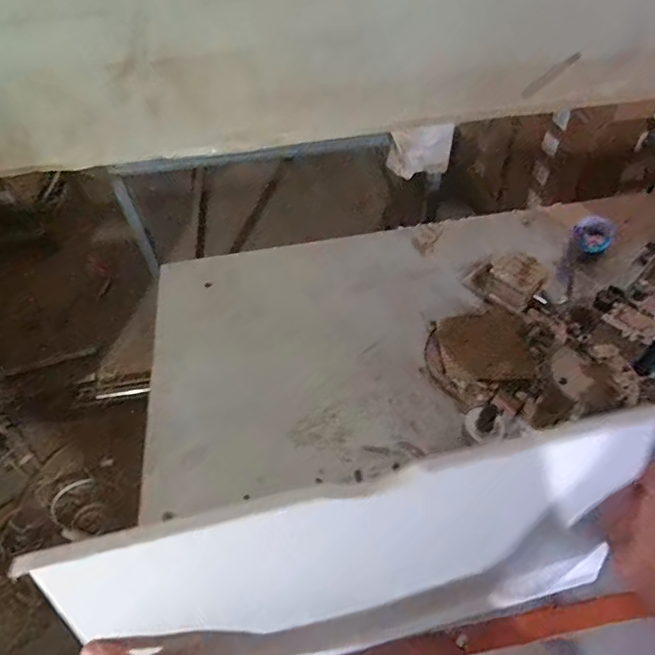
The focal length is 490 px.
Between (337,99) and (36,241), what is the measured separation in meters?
1.20

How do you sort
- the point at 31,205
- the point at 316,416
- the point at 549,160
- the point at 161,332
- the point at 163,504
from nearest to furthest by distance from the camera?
the point at 163,504 → the point at 316,416 → the point at 161,332 → the point at 31,205 → the point at 549,160

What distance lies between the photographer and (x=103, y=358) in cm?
181.7

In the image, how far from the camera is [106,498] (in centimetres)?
164.1

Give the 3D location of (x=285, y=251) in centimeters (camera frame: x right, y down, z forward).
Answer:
(-9.8, -18.0, 114.8)

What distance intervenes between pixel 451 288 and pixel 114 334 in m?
1.35

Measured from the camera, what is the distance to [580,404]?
68.3 centimetres

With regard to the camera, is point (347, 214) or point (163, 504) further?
point (347, 214)

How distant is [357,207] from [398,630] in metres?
1.44

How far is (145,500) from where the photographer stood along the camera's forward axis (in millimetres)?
749

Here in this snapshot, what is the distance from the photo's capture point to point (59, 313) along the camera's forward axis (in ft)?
5.78

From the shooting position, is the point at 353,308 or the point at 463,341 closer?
the point at 463,341

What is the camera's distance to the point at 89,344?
1813 millimetres

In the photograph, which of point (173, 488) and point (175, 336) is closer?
point (173, 488)

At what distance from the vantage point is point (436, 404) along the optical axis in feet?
2.72

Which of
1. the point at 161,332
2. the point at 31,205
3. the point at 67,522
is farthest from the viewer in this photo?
the point at 31,205

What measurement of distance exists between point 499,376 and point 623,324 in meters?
0.21

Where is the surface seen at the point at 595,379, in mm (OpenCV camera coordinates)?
(373, 71, 691)

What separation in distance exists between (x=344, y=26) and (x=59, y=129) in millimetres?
657

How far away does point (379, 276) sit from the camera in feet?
3.64

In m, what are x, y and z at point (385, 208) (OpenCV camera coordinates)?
(0.207, -0.421, 1.710)

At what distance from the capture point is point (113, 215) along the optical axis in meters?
1.83

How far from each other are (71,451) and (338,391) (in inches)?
49.56
